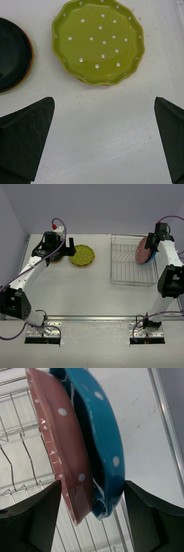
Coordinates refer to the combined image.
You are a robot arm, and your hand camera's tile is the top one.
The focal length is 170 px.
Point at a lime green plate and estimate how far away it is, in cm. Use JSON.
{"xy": [98, 39], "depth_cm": 35.0}
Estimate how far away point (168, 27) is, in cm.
41.8
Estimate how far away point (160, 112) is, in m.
0.134
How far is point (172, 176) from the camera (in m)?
0.110
